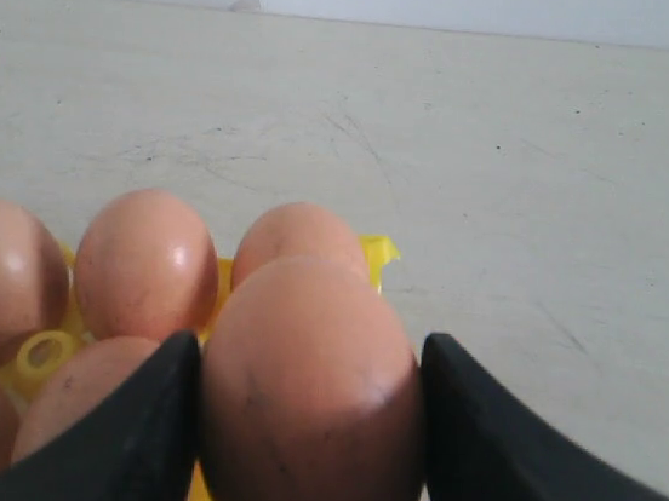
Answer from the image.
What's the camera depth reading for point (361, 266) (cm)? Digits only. 18.0
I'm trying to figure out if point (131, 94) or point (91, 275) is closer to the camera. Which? point (91, 275)
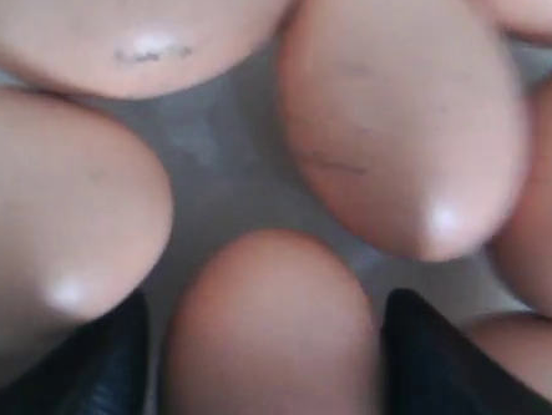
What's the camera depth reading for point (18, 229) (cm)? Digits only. 7.9
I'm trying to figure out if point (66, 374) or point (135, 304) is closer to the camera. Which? point (66, 374)
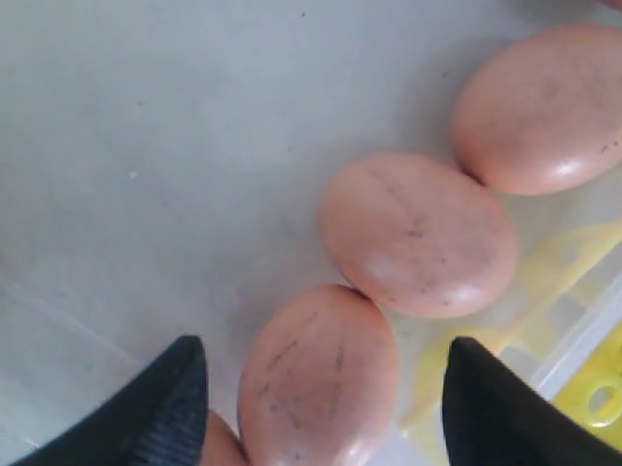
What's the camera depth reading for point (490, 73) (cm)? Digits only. 14.7
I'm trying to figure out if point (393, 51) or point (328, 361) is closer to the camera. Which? point (328, 361)
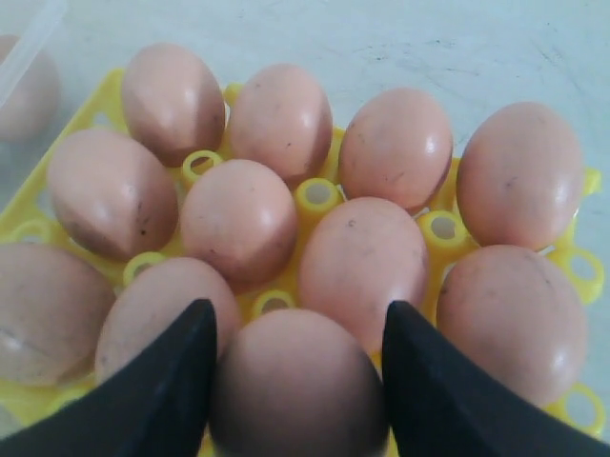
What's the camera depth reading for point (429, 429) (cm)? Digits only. 8.5
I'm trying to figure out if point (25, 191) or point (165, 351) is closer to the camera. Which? point (165, 351)
